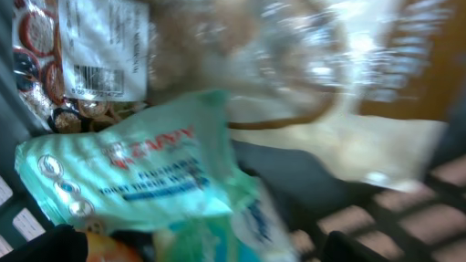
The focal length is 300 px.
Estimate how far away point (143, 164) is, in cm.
14.6
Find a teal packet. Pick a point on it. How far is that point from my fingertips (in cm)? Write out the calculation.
Where the fingertips would meet: pixel (200, 243), depth ≈ 9.5 cm
Teal packet: pixel (145, 174), depth ≈ 14.8 cm
Ahead = object depth − fingertip depth = 14.8 − 9.5 = 5.3 cm
Right of the fingertips ≈ -2.8 cm
Down from the fingertips ≈ -1.6 cm
Straight-line distance = √(ahead² + right² + down²) = √(5.3² + (-2.8)² + (-1.6)²) = 6.2 cm
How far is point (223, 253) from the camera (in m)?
0.155
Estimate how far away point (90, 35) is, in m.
0.129
